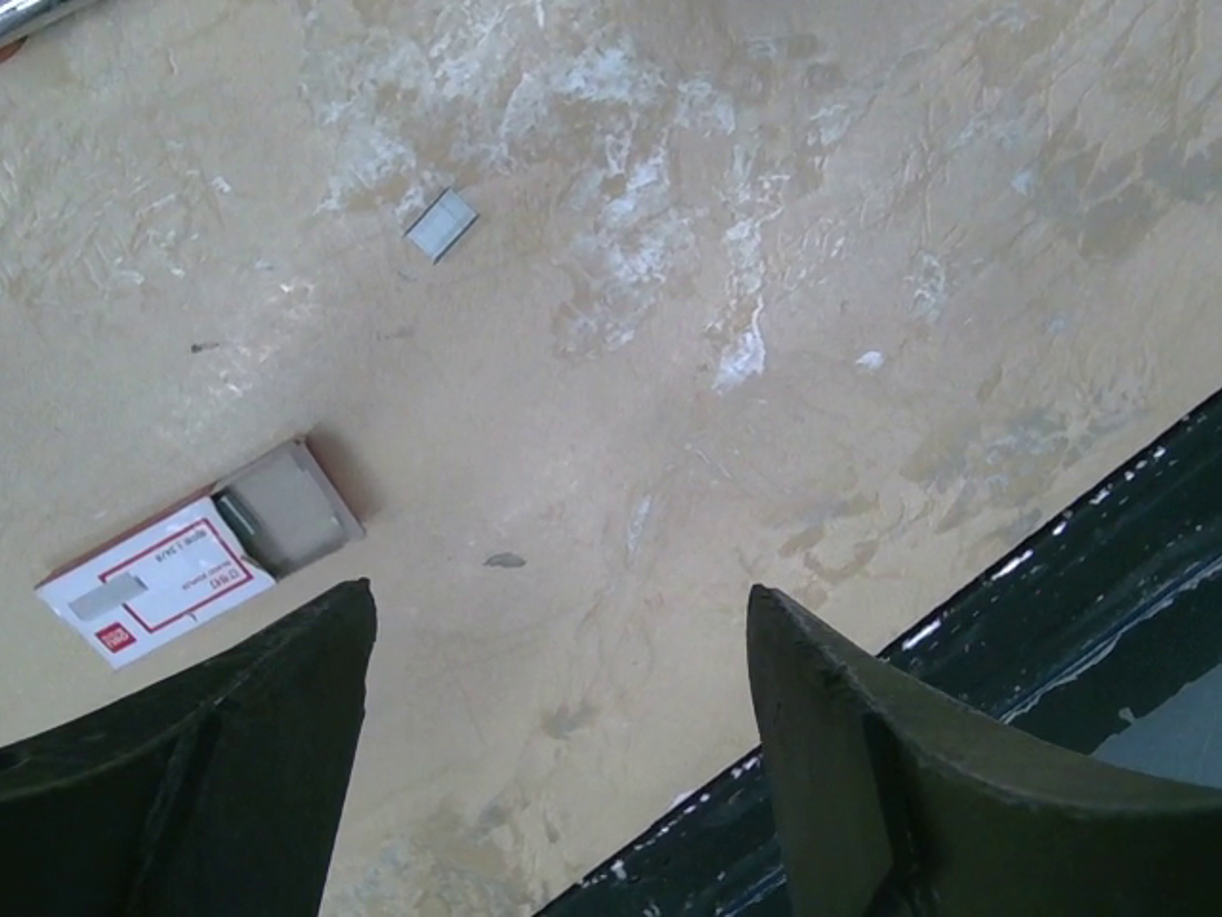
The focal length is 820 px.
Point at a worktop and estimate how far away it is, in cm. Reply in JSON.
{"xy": [852, 230], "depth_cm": 27.4}
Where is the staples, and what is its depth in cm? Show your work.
Position in the image: (442, 224)
Edge pixels: (419, 250), (465, 199)
Apparent span = √((465 − 419)² + (250 − 199)²) = 69 px
Physical span ≈ 2.1 cm
Distance from the camera = focal length × physical span / apparent span = 820 × 2.1 / 69 = 25.0 cm
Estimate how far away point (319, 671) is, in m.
0.117
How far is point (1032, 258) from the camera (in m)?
0.286
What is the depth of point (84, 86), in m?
0.230
